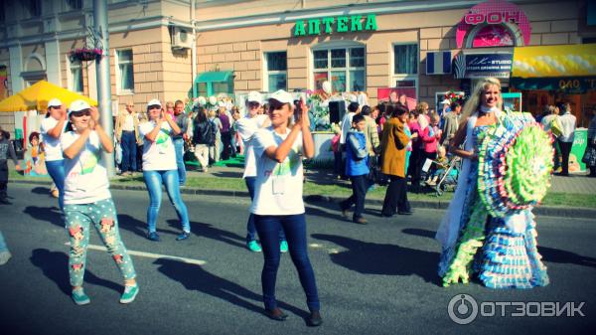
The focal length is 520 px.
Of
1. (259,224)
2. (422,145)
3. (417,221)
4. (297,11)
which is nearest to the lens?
(259,224)

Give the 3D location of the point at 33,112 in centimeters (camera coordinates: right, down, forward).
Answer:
(-1345, -278, 2619)

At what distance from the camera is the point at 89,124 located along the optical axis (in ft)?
15.7

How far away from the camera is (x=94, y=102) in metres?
17.2

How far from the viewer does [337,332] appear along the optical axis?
4105 millimetres

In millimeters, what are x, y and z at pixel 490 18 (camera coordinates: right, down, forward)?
(6093, -4723, 16344)

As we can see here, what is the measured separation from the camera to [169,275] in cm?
562

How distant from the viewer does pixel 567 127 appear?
1303cm

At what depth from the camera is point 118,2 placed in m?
22.5

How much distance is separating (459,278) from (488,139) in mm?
1431

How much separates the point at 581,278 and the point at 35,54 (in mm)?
26668

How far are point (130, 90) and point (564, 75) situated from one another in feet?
56.2

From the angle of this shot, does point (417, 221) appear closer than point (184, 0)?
Yes

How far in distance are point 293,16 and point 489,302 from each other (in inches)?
660

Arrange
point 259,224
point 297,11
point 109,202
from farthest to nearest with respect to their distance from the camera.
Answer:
1. point 297,11
2. point 109,202
3. point 259,224

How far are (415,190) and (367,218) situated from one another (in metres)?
2.72

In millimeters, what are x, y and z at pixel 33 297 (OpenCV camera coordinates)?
(-2581, 1269, 5027)

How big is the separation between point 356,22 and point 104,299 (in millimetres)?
15507

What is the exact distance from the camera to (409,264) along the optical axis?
19.2 feet

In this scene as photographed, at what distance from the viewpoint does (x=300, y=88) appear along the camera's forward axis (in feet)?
64.1

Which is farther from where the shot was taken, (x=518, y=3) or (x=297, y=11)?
(x=297, y=11)

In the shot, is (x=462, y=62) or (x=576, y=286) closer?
(x=576, y=286)

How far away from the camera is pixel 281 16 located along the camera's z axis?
19.9 meters
